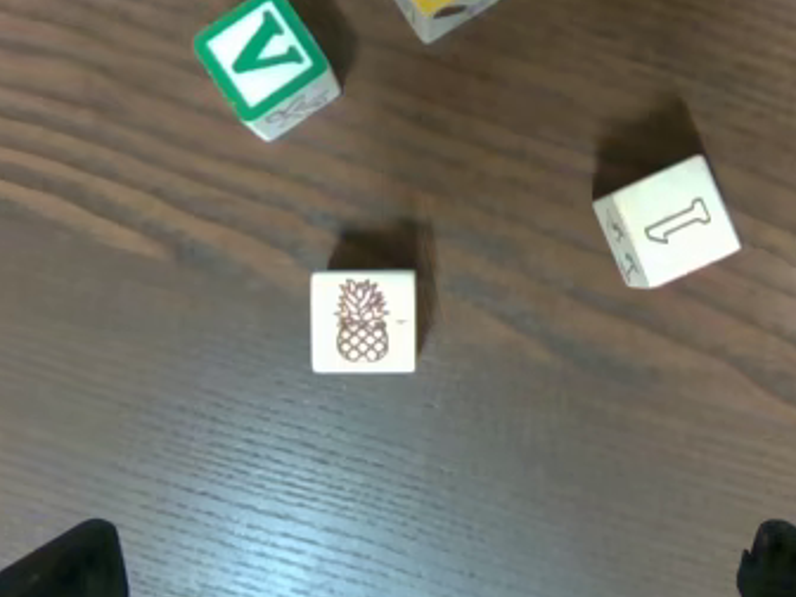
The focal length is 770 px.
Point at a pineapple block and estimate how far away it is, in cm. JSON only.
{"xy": [361, 299], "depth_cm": 22.4}
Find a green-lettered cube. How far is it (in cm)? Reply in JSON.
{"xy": [266, 62], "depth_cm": 22.2}
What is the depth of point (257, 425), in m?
0.256
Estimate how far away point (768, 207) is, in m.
0.254
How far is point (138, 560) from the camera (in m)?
0.258
